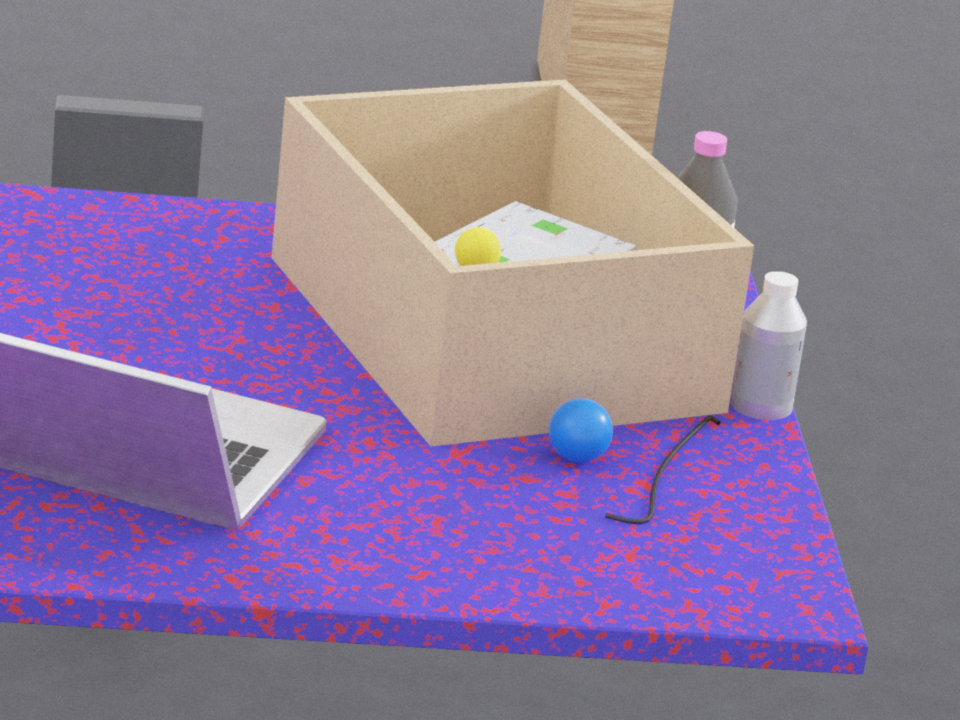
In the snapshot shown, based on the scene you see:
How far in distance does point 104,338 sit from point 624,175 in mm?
525

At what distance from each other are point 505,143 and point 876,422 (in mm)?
1850

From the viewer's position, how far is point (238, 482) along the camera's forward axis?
274.9cm

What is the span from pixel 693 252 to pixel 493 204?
408 mm

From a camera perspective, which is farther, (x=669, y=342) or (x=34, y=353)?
(x=669, y=342)

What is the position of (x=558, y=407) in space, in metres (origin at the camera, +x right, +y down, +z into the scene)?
(0.071, 0.043, 2.911)

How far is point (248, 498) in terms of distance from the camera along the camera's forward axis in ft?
8.949

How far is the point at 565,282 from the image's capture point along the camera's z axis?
2.852 m

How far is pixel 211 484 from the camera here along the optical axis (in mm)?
2653

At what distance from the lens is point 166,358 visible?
9.748 ft

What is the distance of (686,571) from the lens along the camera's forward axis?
272.1 cm

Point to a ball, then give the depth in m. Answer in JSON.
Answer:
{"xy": [477, 247], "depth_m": 2.939}

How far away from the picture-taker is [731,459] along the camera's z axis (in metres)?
2.912

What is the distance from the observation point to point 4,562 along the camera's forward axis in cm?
261.4

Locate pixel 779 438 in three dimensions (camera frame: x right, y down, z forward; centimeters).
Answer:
(27.3, 7.2, 295.9)

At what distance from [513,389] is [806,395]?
2.188 meters

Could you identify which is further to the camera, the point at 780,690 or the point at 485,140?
the point at 780,690

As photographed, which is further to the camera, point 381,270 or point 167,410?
point 381,270
